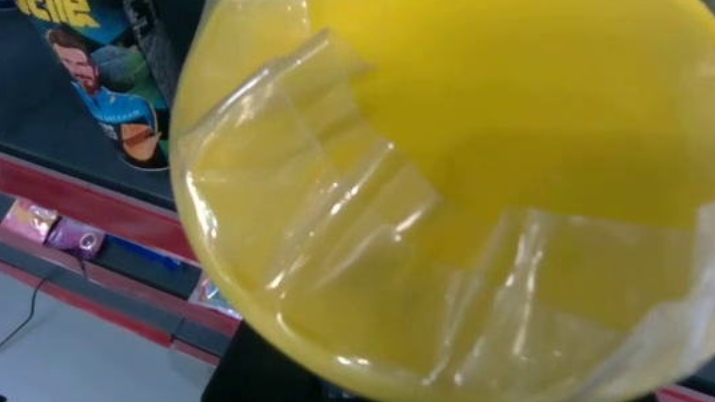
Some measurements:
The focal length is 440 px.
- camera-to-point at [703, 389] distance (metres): 0.23
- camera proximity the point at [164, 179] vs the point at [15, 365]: point at [164, 179]
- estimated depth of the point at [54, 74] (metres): 0.43
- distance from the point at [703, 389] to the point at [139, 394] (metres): 1.23
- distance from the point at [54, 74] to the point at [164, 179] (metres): 0.20
